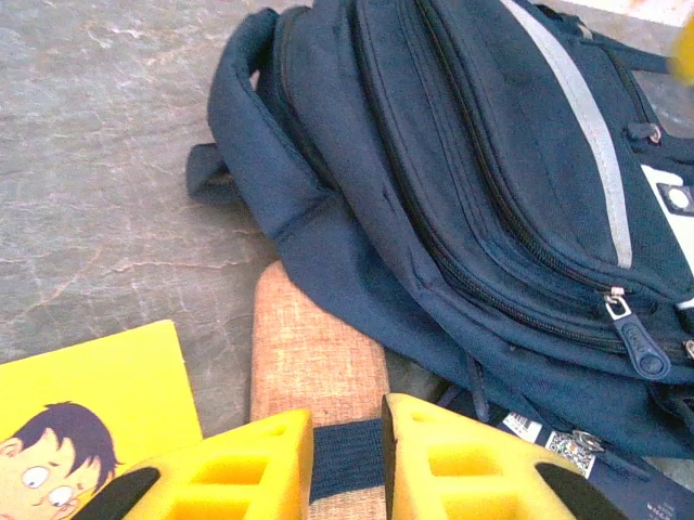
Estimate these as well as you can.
> where is the barcode label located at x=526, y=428 relative to the camera? answer as x, y, z in inches, using x right, y down, z forward.
(3.8, 3.5, 8.7)
> How far is the QR code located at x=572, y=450 from the closed-fingertip point along each camera axis (x right, y down, z forward)? Report x, y, z in inches, measured from the fingertips.
(4.7, 2.5, 5.0)
